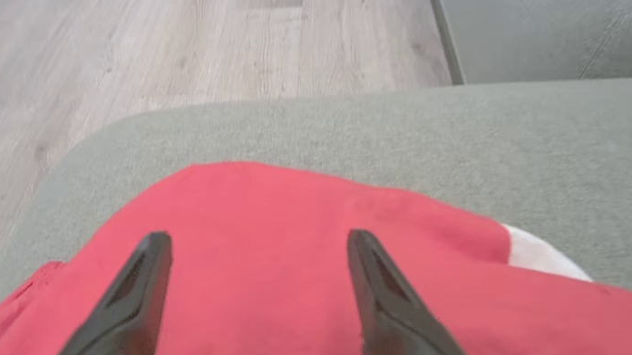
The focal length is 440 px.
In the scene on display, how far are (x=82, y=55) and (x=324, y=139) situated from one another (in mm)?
989

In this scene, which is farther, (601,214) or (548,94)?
(548,94)

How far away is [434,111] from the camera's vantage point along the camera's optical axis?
0.306 metres

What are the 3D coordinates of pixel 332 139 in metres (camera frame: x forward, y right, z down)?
(0.292, 0.010, -0.024)

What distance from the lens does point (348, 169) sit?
0.884 feet

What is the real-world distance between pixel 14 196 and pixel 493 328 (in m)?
0.873

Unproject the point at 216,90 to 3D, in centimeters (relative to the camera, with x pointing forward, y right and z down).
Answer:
(92.2, -20.9, -18.2)

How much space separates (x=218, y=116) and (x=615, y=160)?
0.803 ft

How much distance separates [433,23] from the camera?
3.393 feet

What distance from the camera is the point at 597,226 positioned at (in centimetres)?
23.1

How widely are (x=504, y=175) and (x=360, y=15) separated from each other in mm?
890

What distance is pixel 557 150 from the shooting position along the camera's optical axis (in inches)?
10.66

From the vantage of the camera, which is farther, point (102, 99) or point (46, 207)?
point (102, 99)

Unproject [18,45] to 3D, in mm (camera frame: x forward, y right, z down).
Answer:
(1100, -787, -355)

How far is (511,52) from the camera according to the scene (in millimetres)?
643

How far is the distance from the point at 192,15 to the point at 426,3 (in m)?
0.565

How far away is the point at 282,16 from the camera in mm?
1090

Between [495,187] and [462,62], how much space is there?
64.0 cm

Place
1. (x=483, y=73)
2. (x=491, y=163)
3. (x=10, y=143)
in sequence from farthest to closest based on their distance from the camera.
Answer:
(x=10, y=143), (x=483, y=73), (x=491, y=163)

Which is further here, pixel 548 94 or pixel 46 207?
pixel 548 94

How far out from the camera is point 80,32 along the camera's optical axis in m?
1.120

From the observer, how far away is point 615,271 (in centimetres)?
21.4

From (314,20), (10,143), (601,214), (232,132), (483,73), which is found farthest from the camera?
(314,20)
